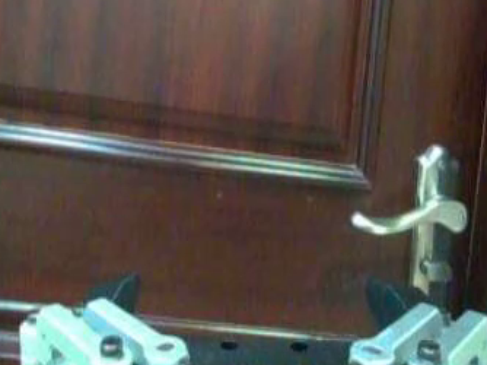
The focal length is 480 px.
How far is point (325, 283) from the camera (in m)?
0.55
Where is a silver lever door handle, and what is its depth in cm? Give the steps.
Position in the image: (448, 212)
Endpoints: (352, 217), (467, 214)
Size in pixels = √((467 − 352)² + (217 − 214)²) = 115 px
Real size ≈ 12.3 cm
Depth = focal length × real size / size in pixels = 480 × 12.3 / 115 = 51.3 cm
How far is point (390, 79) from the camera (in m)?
0.54
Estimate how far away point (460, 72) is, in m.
0.54
